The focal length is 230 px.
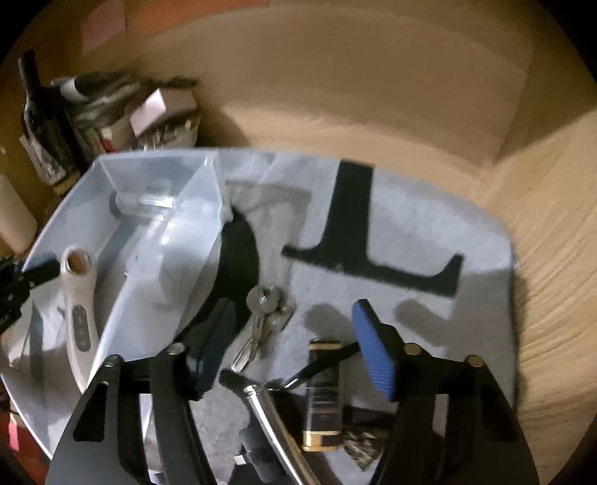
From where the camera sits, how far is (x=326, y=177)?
0.802 ft

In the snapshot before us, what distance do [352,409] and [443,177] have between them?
0.304 metres

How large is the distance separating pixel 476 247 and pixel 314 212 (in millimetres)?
176

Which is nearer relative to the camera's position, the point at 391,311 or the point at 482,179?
the point at 391,311

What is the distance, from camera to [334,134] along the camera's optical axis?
0.891ft

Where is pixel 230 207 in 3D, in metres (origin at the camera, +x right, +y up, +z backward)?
(-0.062, 0.041, -0.224)

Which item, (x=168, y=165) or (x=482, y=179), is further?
(x=482, y=179)

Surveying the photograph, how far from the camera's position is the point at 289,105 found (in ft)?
0.830

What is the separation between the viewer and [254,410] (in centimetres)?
11.6

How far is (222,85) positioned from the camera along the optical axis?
0.244 meters

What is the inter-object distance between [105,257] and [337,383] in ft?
0.819

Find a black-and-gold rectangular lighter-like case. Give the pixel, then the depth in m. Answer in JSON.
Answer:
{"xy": [324, 396], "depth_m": 0.124}

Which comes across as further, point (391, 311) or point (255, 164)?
point (255, 164)

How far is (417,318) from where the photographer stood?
0.518 ft

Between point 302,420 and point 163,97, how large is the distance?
0.351 m

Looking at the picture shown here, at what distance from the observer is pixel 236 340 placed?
15.2 centimetres

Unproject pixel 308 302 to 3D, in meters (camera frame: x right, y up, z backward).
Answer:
(0.012, -0.040, -0.169)

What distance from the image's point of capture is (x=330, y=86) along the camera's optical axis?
0.723ft
